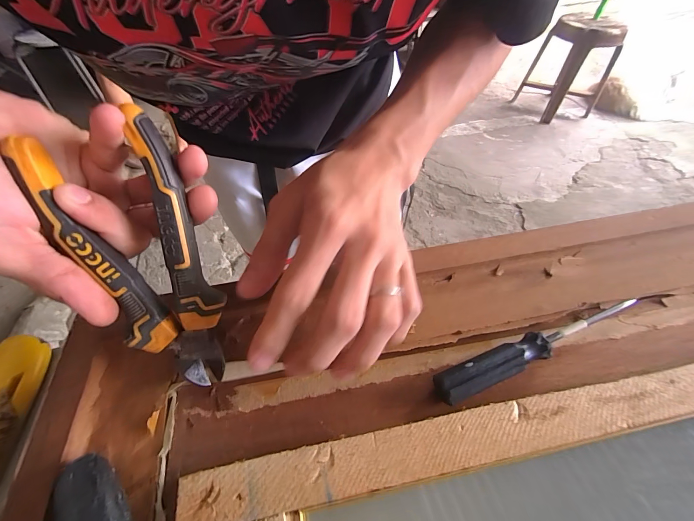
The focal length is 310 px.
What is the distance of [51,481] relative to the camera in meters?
0.146

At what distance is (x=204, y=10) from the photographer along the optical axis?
161 mm

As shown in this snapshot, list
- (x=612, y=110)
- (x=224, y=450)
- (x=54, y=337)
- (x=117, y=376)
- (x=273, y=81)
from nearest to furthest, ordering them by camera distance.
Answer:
1. (x=224, y=450)
2. (x=117, y=376)
3. (x=273, y=81)
4. (x=54, y=337)
5. (x=612, y=110)

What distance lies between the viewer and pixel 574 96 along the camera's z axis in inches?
77.32

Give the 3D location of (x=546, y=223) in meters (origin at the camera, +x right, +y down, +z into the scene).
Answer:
(0.838, -0.154, 1.312)

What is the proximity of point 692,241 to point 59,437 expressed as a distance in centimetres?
43.8

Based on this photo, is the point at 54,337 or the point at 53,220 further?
the point at 54,337

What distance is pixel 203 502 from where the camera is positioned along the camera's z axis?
141mm

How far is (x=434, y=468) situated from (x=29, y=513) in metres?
0.188

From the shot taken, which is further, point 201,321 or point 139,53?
point 139,53

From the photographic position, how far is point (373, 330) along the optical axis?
15.0cm

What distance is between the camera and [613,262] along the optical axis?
231 millimetres

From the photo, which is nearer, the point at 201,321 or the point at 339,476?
the point at 339,476

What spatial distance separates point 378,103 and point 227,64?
22.9 cm

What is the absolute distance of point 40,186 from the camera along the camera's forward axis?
14.0 centimetres

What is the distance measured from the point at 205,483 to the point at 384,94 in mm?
417

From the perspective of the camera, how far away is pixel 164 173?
15.5 centimetres

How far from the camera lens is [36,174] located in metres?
0.140

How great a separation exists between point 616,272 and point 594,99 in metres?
2.293

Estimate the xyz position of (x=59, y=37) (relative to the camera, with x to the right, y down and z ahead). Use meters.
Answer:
(-0.173, -0.134, 0.184)

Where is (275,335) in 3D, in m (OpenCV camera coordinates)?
(-0.034, 0.035, 0.145)

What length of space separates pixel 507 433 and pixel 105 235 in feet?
0.744

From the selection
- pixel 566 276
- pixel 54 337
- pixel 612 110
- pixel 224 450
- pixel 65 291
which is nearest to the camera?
pixel 65 291
